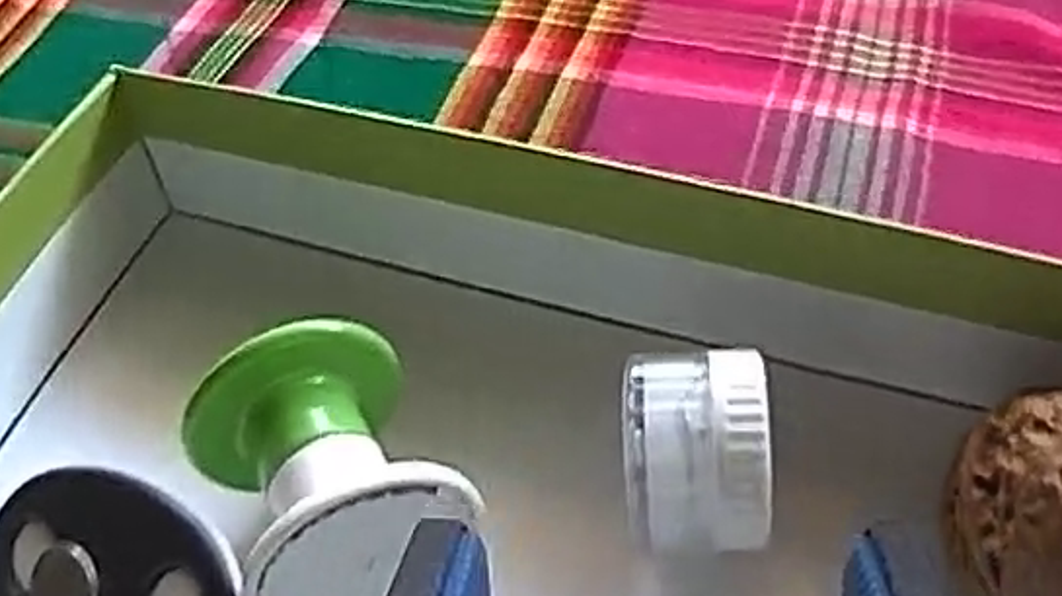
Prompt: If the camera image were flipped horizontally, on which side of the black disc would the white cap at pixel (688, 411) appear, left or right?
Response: left

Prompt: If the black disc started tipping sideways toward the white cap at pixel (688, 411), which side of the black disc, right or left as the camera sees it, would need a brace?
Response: right

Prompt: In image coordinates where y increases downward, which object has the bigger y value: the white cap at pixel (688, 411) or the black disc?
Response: the black disc

